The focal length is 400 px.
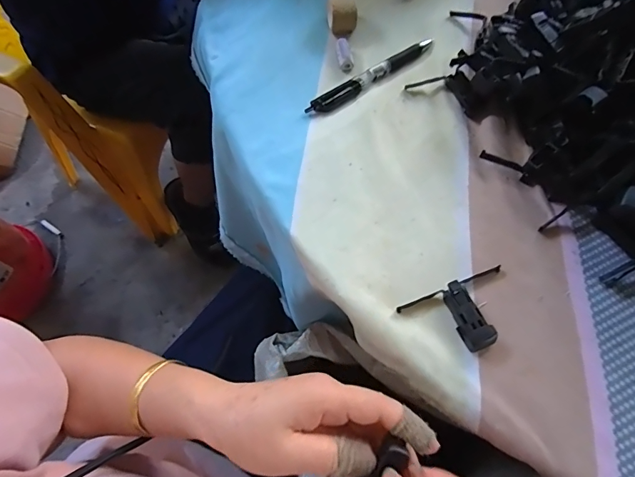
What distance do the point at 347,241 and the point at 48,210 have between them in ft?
4.35

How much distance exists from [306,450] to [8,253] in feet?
3.66

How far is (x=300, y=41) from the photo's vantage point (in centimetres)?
40.6

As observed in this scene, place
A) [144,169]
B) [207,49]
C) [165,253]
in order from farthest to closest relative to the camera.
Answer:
1. [165,253]
2. [144,169]
3. [207,49]

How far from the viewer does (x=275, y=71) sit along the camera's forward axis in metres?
0.39

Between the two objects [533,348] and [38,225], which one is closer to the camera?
[533,348]

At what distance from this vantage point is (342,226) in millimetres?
322

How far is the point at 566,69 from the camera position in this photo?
32.4 centimetres

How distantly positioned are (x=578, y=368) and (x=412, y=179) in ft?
0.59

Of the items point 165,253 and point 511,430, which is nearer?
point 511,430

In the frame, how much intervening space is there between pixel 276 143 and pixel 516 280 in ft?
0.73

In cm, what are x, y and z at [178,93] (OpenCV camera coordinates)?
(-22.8, -23.7, 66.3)

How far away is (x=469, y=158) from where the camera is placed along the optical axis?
0.34 m

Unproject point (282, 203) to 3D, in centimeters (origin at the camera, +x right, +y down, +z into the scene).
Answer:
(-2.8, -2.8, 32.9)

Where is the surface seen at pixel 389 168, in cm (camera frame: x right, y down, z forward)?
(6.2, -5.9, 34.3)

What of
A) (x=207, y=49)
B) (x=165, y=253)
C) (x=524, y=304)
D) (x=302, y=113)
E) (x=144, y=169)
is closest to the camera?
(x=524, y=304)

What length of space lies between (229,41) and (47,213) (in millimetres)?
1187

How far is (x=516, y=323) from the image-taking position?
285 millimetres

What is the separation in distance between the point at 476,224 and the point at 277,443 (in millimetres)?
213

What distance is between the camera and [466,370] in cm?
27.2

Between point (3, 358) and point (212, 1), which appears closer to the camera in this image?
point (3, 358)

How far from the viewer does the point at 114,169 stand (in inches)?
39.57

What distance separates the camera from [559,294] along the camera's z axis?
11.51 inches
